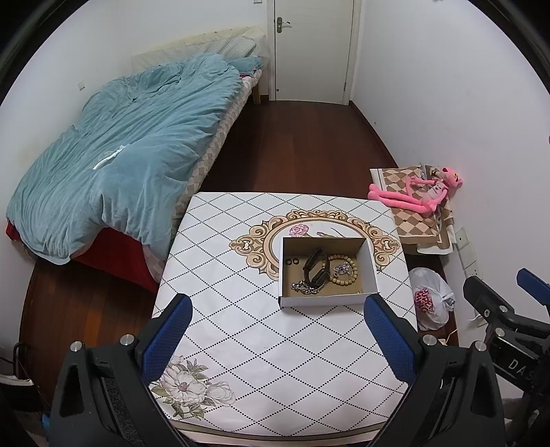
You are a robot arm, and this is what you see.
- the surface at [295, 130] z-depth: 65.2 in
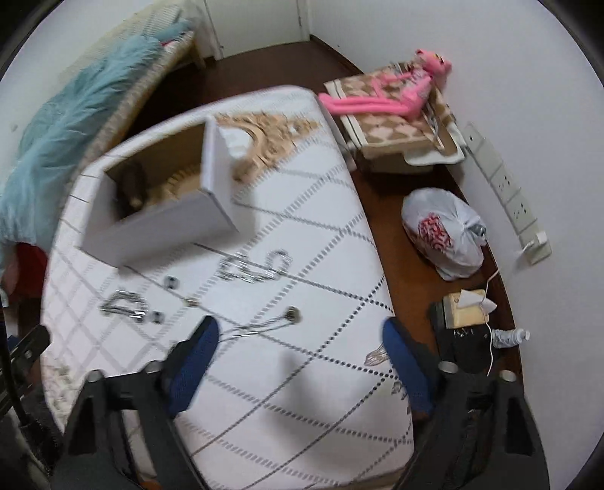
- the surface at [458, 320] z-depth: 19.5 in
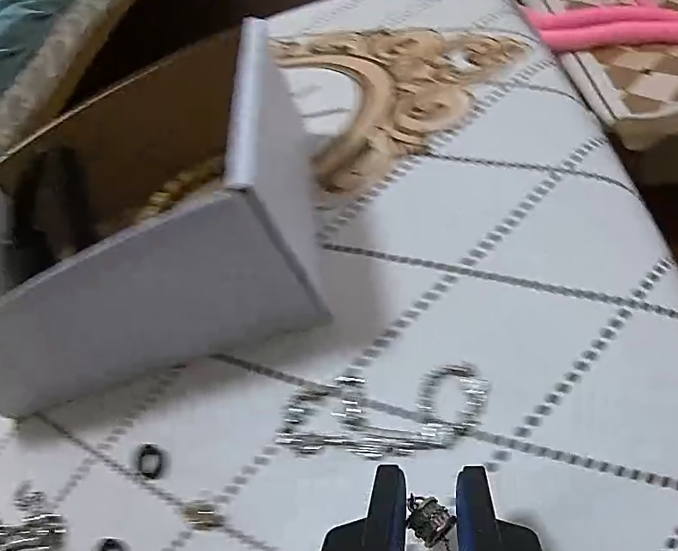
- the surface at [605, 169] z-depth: 7.7 in
